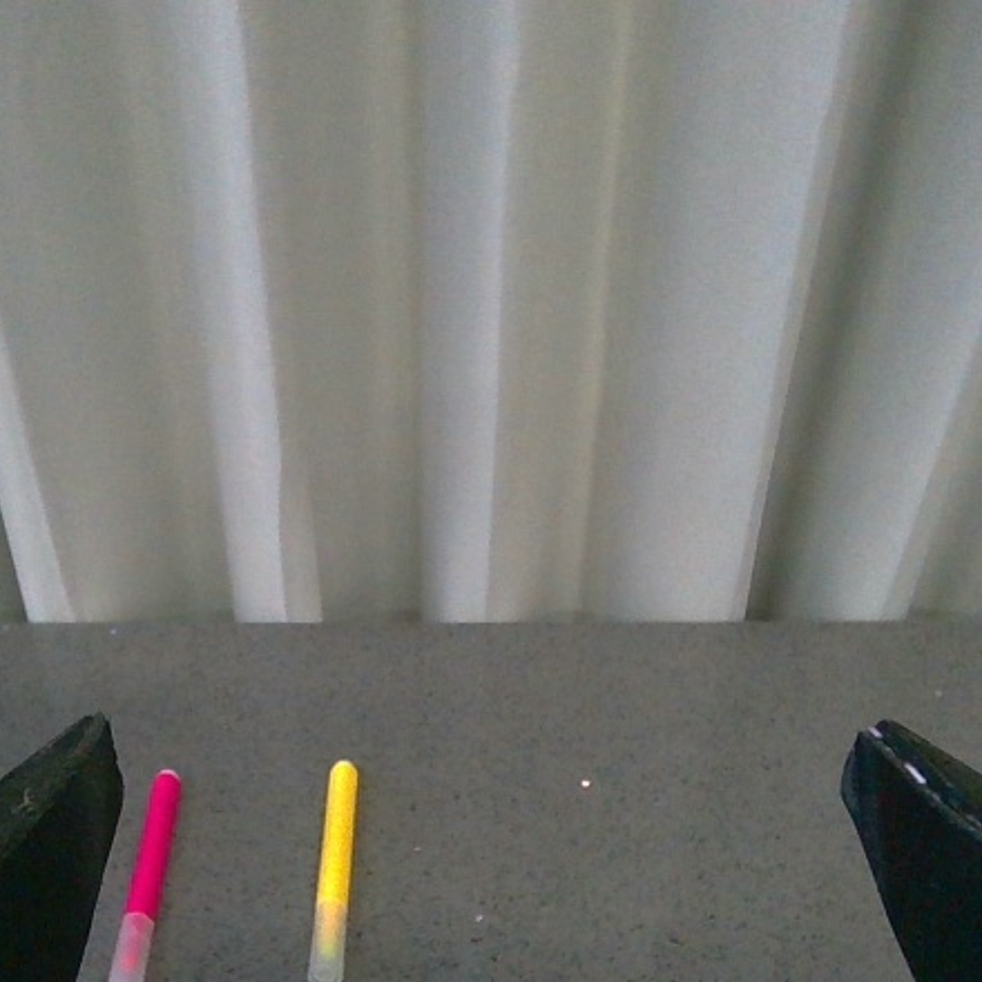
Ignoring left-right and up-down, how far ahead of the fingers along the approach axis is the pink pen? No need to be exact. 20 cm in the pointing direction.
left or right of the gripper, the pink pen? For the pink pen, it's left.
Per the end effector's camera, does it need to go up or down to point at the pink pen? The gripper should go down.
